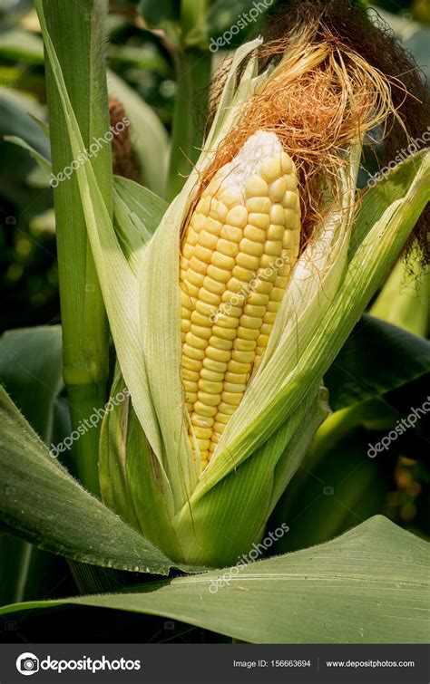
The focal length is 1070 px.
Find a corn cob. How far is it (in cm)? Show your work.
Position in the image: (234, 281)
Edges: (201, 466), (264, 131)
Span in pixels = √((264 - 201)² + (466 - 131)²) = 341 px
Actual span ≈ 14.5 cm
Distance from the camera = focal length · actual span / span in pixels = 1070 · 14.5 / 341 = 45.5 cm
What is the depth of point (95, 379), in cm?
49.5
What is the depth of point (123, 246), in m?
0.490
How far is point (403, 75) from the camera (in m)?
0.516
